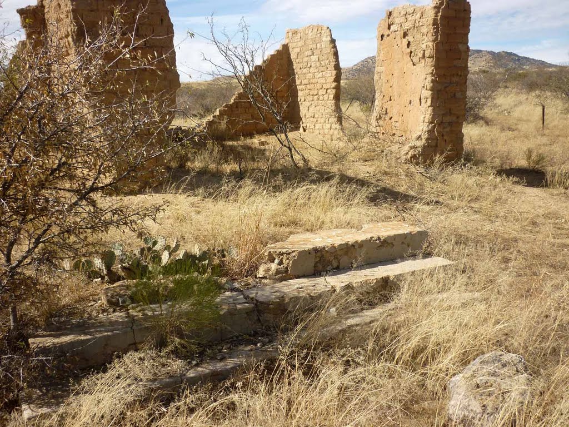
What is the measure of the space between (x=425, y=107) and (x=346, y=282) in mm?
5517

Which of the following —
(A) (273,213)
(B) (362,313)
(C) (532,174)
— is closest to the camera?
(B) (362,313)

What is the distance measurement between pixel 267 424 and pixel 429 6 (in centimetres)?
795

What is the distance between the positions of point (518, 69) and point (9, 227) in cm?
4773

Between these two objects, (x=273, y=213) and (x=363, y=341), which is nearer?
(x=363, y=341)

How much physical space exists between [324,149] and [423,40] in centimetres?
291

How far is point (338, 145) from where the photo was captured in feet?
33.0

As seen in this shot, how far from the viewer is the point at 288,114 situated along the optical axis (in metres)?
13.6

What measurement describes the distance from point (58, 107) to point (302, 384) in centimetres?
229

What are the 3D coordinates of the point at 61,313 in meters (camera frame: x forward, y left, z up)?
(3.28, 1.61, -0.73)

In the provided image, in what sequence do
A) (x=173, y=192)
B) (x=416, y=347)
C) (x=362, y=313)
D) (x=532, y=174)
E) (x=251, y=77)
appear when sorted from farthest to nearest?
(x=251, y=77) → (x=532, y=174) → (x=173, y=192) → (x=362, y=313) → (x=416, y=347)

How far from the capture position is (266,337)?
3.41 m

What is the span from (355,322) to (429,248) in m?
1.74

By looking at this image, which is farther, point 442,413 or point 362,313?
point 362,313

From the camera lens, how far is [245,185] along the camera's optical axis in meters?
6.55

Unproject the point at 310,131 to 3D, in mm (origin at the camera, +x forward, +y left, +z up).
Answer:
(11953, -682, 2163)

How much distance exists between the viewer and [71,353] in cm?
287

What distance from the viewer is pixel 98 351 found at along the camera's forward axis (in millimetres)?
2963

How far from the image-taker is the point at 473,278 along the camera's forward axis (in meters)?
4.18

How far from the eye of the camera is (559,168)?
9086 mm

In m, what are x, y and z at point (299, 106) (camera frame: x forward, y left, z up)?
(13.15, -0.43, 3.11)

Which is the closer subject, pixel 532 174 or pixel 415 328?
pixel 415 328

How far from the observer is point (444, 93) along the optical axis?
27.3 feet
